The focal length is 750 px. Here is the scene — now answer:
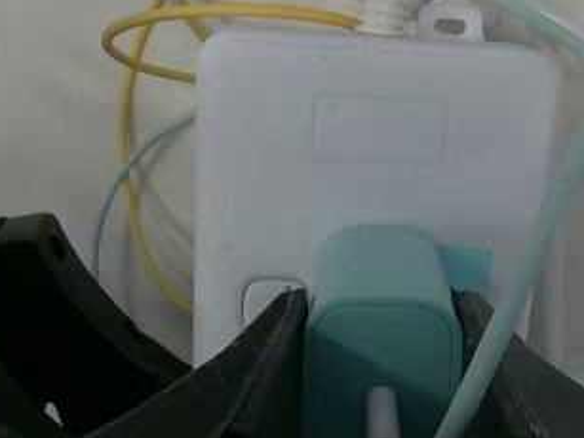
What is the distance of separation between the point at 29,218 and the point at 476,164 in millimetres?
120

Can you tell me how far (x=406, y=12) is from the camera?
172 mm

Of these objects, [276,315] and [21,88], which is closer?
[276,315]

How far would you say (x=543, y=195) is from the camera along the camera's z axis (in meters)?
0.16

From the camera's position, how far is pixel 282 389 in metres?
0.11

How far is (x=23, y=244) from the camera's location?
0.19m

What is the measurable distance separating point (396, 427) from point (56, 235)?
0.12m

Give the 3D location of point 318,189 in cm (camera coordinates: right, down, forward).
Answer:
(0.6, -0.6, 16.0)

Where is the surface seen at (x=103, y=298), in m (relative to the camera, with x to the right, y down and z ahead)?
(-0.051, 0.022, 0.214)

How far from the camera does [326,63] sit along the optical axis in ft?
0.50

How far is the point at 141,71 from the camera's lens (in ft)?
0.90

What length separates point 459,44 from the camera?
0.497 feet

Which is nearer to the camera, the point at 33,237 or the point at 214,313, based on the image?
the point at 214,313

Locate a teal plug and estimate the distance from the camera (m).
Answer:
[377,353], 0.125 m

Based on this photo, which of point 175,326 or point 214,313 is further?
point 175,326

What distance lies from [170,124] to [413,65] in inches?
5.43

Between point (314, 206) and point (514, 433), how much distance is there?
0.287 ft

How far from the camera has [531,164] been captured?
153mm
